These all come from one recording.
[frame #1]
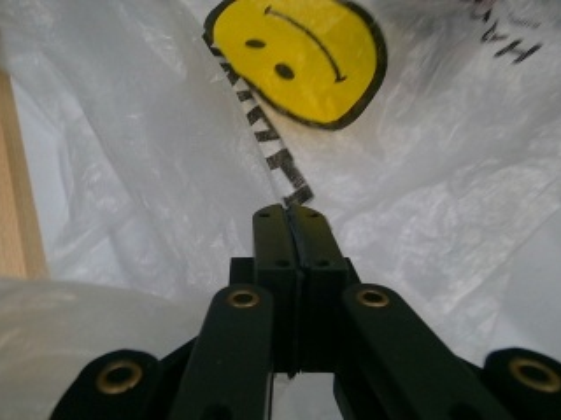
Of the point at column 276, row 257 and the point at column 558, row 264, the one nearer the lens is the point at column 276, row 257.
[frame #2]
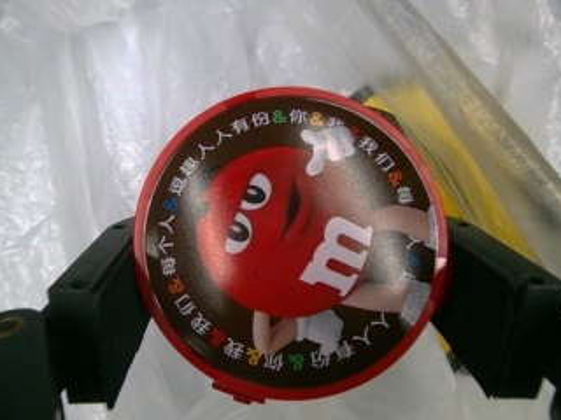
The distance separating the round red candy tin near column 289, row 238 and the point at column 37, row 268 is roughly 16.1 centimetres.
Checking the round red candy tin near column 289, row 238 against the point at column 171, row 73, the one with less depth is the round red candy tin near column 289, row 238.
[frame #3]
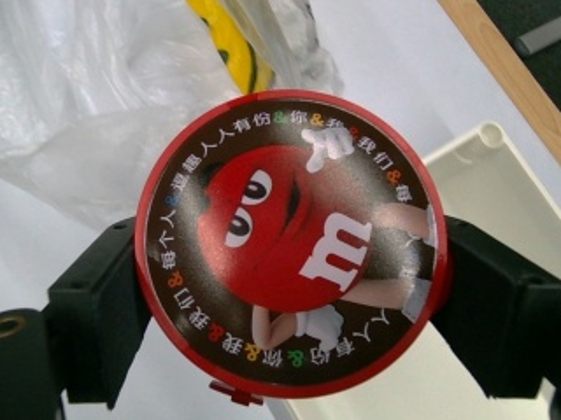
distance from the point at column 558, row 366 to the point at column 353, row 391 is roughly 23.9 centimetres
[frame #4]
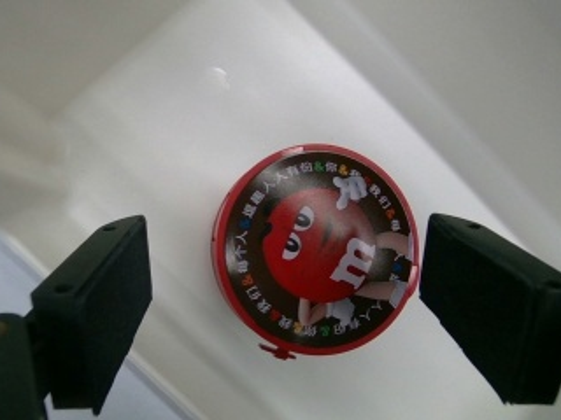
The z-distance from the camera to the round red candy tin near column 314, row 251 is 11.4 centimetres.
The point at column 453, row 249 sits 8.8 centimetres from the camera.
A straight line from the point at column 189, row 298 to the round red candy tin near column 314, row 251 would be 8.8 centimetres long.
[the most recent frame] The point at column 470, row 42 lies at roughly 18.3 centimetres from the camera.
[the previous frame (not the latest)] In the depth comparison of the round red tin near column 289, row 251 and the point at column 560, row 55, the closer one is the round red tin near column 289, row 251.
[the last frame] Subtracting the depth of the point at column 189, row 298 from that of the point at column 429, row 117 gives 3.9 centimetres.
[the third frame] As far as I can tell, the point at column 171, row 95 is 29.7 centimetres from the camera.
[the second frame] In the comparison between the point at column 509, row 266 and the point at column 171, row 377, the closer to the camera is the point at column 509, row 266.
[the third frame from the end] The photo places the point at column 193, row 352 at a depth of 7.5 centimetres.
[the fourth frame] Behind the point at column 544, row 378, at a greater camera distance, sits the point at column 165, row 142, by 11.1 centimetres.
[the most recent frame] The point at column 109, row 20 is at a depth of 15.1 centimetres.
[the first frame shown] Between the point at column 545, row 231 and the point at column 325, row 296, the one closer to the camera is the point at column 325, row 296.
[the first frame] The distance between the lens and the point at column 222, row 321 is 6.4 centimetres.
